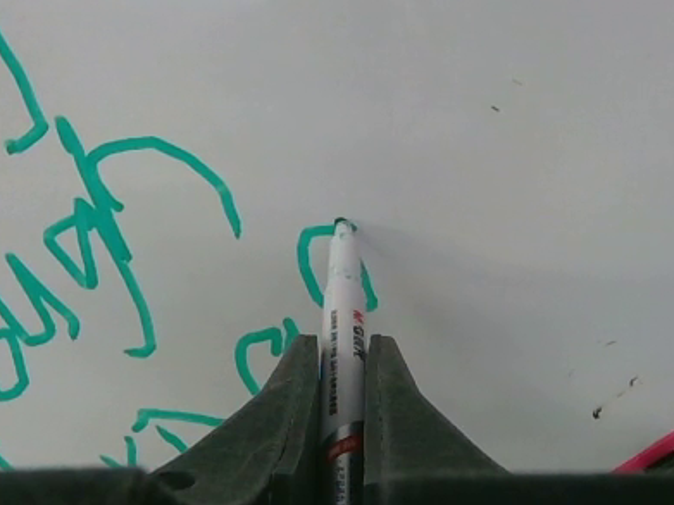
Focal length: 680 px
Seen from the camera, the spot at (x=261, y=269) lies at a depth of 195 mm.
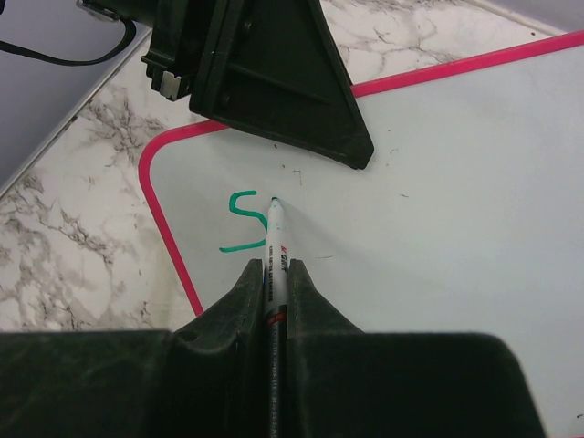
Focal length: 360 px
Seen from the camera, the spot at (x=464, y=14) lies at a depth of 403 mm.
